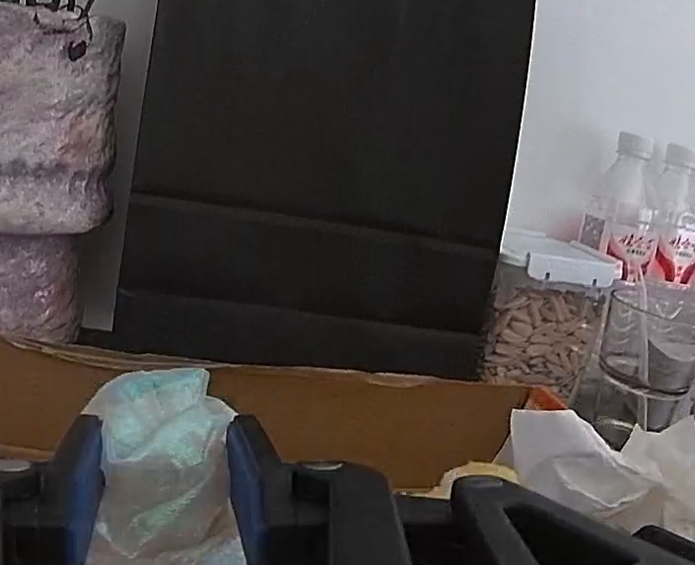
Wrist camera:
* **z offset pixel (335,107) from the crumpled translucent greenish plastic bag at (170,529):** 0.339 meters.
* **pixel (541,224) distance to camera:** 0.636 meters.
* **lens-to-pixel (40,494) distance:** 0.098 meters.
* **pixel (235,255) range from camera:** 0.474 meters.
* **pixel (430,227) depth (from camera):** 0.492 meters.
